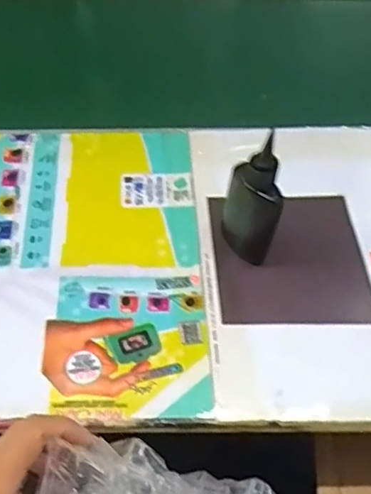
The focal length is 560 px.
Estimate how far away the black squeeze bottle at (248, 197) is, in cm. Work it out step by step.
Edge pixels: (274, 130), (240, 258)
Real size ≈ 11.6 cm
Size in pixels = √((274 − 240)² + (258 − 130)²) = 132 px
Depth = focal length × real size ÷ size in pixels = 560 × 11.6 ÷ 132 = 49.2 cm
